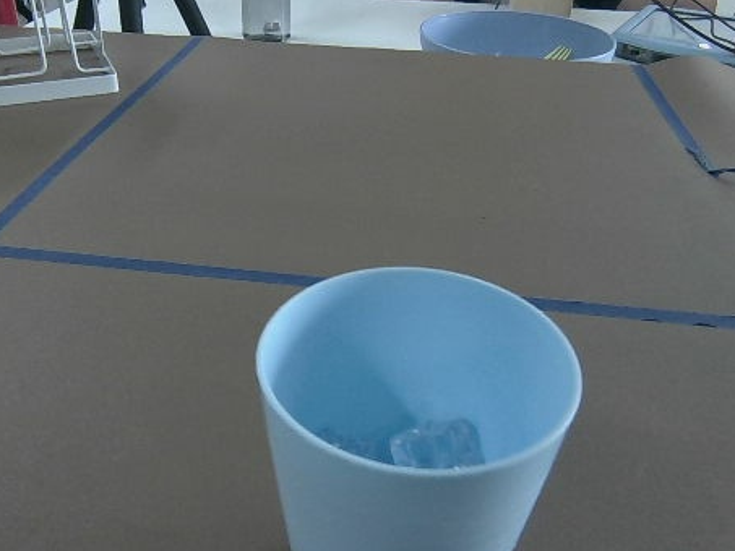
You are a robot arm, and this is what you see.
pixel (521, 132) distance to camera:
54.1 cm
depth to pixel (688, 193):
46.6 cm
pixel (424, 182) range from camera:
46.3 cm
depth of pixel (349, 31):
112.2 cm
